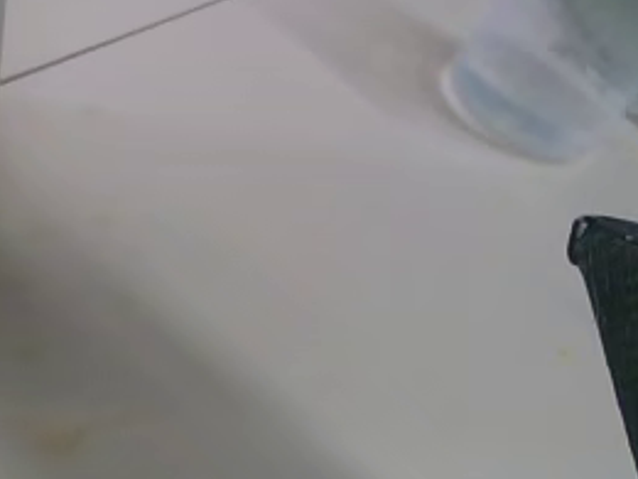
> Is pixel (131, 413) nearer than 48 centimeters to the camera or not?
yes
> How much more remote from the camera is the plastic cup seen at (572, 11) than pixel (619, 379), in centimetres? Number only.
34.7
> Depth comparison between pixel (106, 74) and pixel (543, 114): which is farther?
pixel (543, 114)
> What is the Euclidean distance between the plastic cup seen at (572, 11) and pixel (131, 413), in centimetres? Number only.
28.2
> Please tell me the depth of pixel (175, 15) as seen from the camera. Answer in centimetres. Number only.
44.3
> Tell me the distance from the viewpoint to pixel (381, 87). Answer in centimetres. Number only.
47.0
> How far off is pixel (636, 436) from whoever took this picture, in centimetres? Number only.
9.7
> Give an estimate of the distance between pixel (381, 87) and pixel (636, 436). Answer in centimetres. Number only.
38.4
